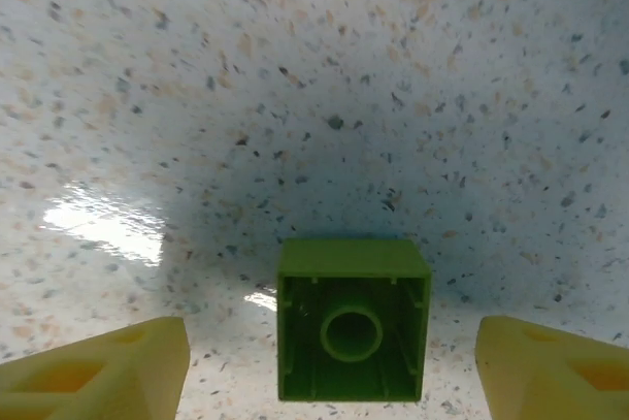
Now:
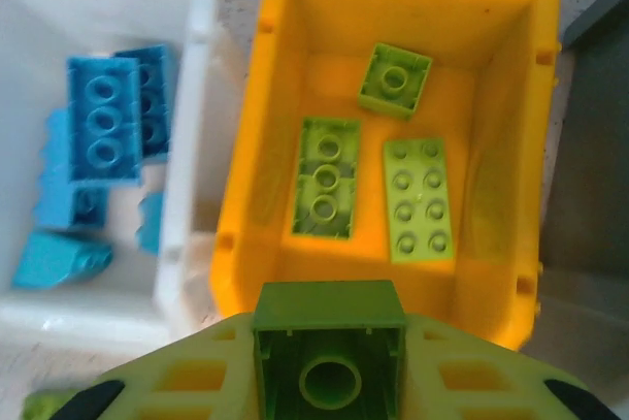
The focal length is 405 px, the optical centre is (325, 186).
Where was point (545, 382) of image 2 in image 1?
on the gripper
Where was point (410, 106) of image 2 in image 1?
out of view
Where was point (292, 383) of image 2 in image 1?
on the gripper
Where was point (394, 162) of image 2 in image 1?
out of view
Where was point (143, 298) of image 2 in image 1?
out of view
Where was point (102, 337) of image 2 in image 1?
out of view
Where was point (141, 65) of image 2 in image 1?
out of view
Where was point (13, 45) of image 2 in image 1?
out of view
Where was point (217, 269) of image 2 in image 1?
out of view
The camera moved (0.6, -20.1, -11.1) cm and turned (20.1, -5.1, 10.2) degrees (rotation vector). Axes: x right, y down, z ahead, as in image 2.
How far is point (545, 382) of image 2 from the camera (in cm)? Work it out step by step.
In image 1: it moves with the camera, so can't triangulate
Depth by eye ≈ 6.1 cm
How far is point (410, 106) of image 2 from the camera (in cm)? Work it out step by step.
In image 1: out of view, so can't triangulate
Depth by eye ≈ 21.5 cm
